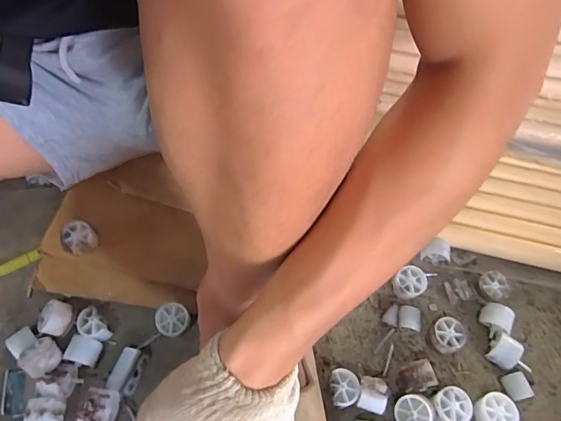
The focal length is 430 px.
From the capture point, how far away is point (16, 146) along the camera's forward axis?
0.449 m

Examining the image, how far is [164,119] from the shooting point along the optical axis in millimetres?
207

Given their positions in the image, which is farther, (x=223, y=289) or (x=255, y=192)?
(x=223, y=289)

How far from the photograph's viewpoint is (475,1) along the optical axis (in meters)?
0.196

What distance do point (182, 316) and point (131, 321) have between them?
0.063m

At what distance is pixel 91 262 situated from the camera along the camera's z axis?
50.0cm

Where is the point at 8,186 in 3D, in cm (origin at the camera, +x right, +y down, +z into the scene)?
(-36.9, -3.3, 57.9)

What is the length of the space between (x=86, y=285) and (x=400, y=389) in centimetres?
36.3

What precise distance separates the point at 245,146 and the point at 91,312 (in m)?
0.354

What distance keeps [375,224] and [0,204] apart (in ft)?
1.687

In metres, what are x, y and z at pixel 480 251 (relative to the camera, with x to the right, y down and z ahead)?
(0.249, 0.051, 0.532)

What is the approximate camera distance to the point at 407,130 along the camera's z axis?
0.780 feet

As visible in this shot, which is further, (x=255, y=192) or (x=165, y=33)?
(x=255, y=192)

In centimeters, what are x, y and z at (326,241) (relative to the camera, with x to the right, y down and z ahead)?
(2.7, 1.8, 24.7)

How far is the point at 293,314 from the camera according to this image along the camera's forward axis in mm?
243

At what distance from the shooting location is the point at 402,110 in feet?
0.803

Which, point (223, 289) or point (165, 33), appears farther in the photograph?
point (223, 289)

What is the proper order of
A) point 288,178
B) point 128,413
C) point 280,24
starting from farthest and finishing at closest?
1. point 128,413
2. point 288,178
3. point 280,24

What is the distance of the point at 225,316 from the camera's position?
346mm

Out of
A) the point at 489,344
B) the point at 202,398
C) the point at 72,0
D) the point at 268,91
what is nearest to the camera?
the point at 268,91

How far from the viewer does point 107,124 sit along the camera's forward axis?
0.435 m

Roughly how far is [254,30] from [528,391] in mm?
469

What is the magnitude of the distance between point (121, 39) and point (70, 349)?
312 millimetres
